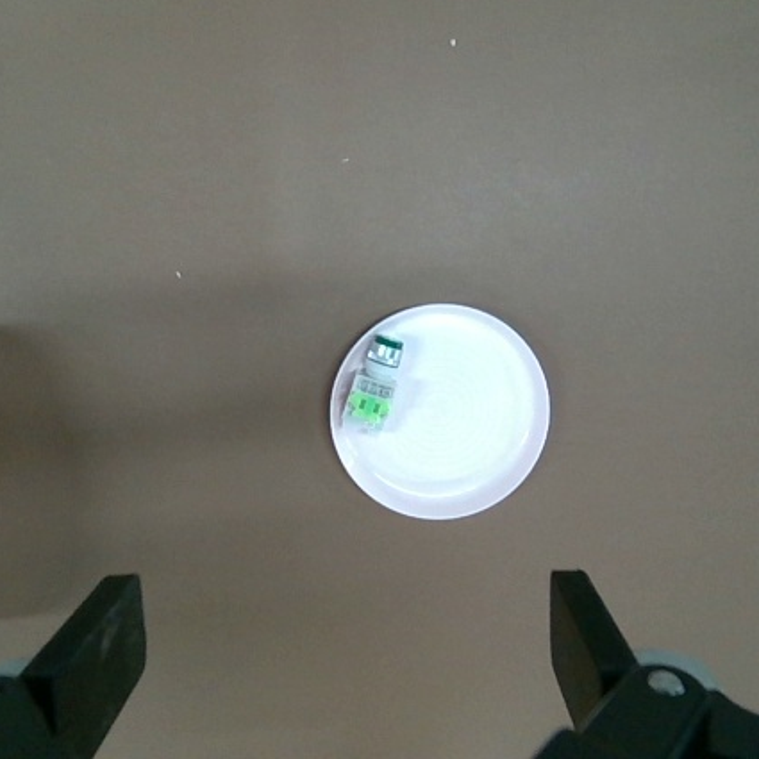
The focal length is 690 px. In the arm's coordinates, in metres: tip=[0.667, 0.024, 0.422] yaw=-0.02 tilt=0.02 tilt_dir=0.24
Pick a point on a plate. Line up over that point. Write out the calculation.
Plate: pixel (463, 438)
Where the gripper would land: (368, 350)
Error right in the image ≈ 0.082 m
Error up in the image ≈ -0.081 m
Image right, in the arm's axes = (cos(yaw), sin(yaw)) = (cos(-0.02), sin(-0.02)) = (1.000, -0.020)
Image up, in the arm's axes = (-sin(yaw), cos(yaw)) = (0.020, 1.000)
Move = error right · image right + error up · image up = 0.082 · (1.000, -0.020) + (-0.081) · (0.020, 1.000) = (0.080, -0.083) m
New position = tip + move = (0.667, 0.024) + (0.080, -0.083) = (0.747, -0.059) m
Length of the move = √(0.080² + (-0.083)²) = 0.115 m
Lined up to begin with (within 0.02 m)? 0.115 ≥ 0.02, so no
